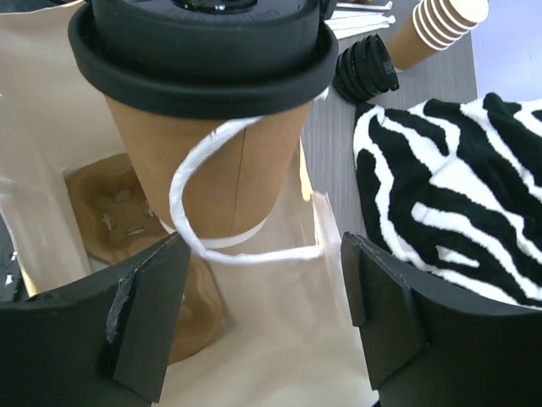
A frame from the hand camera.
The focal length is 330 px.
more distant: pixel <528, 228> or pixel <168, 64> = Pixel <528, 228>
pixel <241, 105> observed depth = 90 millimetres
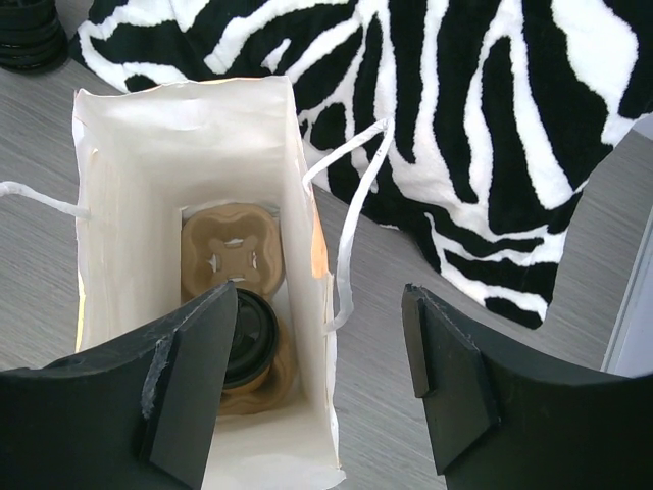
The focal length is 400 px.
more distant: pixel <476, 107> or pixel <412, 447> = Pixel <412, 447>
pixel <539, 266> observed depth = 505 millimetres
